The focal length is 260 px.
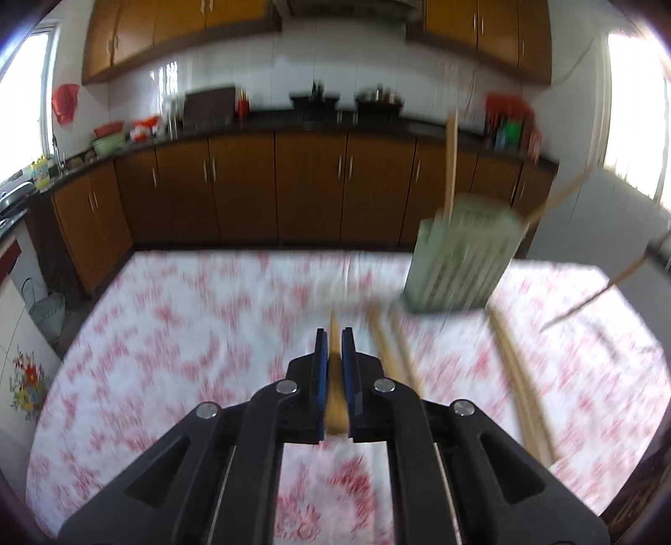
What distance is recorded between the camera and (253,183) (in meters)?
1.317

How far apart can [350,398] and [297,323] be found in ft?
0.761

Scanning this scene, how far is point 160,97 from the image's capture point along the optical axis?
4.348 feet

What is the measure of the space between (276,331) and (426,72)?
202.1 cm

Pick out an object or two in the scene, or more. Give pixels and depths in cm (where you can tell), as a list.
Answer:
- pale green perforated utensil holder [461,260]: 26.8 cm
- wooden chopstick [336,377]
- tablecloth [168,336]: 26.3 cm

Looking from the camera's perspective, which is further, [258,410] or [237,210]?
[237,210]

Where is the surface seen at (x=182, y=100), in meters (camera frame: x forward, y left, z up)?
(1.336, 1.119, 1.281)

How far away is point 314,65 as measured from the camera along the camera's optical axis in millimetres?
1349

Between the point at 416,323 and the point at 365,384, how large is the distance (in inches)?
9.86

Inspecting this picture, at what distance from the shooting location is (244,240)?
1.533m

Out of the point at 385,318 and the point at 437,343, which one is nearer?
the point at 437,343

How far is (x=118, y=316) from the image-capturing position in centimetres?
27.1

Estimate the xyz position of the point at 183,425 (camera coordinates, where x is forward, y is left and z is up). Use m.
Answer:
(0.055, 0.043, -0.044)

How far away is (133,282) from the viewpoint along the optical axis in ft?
1.088

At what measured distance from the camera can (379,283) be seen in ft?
1.231

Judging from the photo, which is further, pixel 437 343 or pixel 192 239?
pixel 192 239

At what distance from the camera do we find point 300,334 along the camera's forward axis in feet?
0.952

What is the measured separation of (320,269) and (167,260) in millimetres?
275
